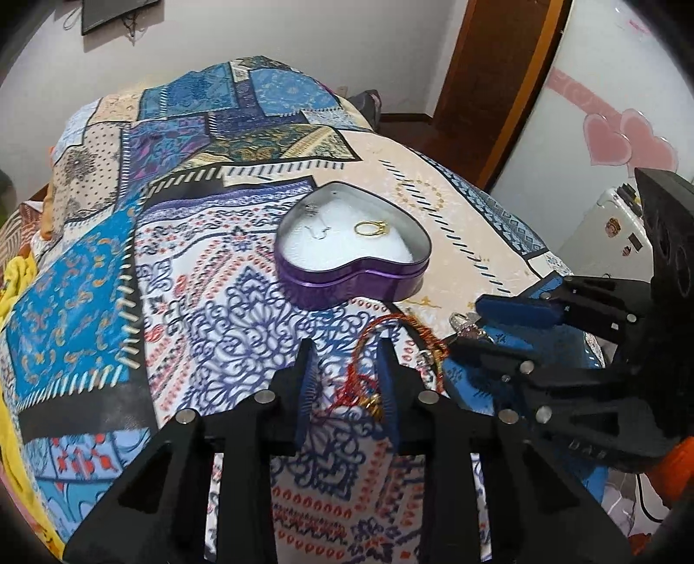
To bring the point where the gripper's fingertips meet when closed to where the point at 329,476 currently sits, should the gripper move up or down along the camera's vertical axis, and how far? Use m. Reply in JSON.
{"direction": "down", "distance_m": 0.059}

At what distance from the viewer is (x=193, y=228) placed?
0.589 feet

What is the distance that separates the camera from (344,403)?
0.417 feet

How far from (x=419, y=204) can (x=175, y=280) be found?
0.23 metres

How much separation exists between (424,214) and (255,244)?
6.33 inches

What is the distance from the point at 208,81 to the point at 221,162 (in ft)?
1.75

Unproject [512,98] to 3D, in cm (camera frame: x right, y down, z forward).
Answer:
(104.0, -114.6, 115.3)

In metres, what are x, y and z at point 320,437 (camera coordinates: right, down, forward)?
(-0.013, 0.077, 0.113)

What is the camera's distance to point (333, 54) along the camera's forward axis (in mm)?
1148

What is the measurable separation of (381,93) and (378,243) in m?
1.91

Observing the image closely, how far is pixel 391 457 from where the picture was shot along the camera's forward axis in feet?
0.36

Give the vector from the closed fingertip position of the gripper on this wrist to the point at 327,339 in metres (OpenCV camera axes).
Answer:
(-0.012, 0.000, 0.021)

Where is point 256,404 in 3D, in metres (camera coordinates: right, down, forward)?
(-0.029, 0.039, 0.074)

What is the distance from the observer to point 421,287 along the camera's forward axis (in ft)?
0.62

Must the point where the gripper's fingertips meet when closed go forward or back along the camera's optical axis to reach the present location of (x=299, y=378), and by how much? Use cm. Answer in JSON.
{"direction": "back", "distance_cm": 3.9}

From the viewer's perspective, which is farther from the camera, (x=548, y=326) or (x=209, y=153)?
(x=209, y=153)

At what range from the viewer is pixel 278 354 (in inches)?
5.46

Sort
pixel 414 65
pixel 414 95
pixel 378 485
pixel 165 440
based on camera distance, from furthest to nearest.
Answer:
pixel 414 95 → pixel 414 65 → pixel 378 485 → pixel 165 440

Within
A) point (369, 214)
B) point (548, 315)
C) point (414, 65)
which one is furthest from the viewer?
point (414, 65)

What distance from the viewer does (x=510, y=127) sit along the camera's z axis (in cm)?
83.2

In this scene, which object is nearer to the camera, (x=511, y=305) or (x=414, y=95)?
(x=511, y=305)

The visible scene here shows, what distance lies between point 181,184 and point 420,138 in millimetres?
1908

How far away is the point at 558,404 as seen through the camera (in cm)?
7.6

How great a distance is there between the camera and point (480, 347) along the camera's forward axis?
0.12 meters

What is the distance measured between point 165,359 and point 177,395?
0.02 metres

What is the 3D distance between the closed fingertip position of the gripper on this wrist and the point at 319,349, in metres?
0.02

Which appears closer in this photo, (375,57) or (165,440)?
(165,440)
